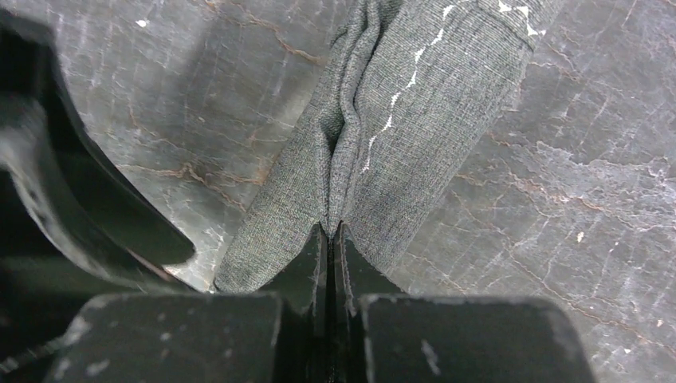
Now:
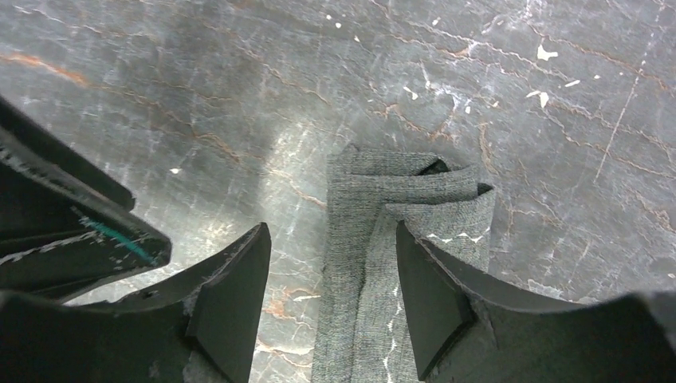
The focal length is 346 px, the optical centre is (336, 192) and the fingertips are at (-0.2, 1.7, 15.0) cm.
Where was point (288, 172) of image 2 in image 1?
[270, 21]
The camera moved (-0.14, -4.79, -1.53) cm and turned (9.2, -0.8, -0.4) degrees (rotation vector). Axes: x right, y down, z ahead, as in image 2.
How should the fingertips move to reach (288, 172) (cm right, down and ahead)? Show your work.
Match in image 1: (270, 21)
Lens distortion: small
Corrected for the turn = (270, 21) rotated by (-9.2, 0.8, 0.4) degrees = (280, 85)
Disparity in y = 85 - 172 = -87 px
Pixels from centre = 85 - 192 = -107 px
Depth = (focal length · move down - pixels from centre · move ahead) / disparity = (346 · (-4.79) - (-107) · (-1.53)) / (-87) = (-1657.34 - 163.71) / (-87) = -1821.05 / (-87) = 20.9 cm
Right of the camera = (x - centre x) · depth / focal length = (288 - 336) · 20.9 / 346 = -2.9 cm
Down from the camera = (y - centre y) · depth / focal length = (172 - 192) · 20.9 / 346 = -1.2 cm
From the fingertips = (right, down, depth) - fingertips = (-2.9, -1.2, 20.9) - (-0.2, 1.7, 15.0) = (-2.7, -2.9, 5.9) cm
If I closed now, would that point be between the fingertips? no
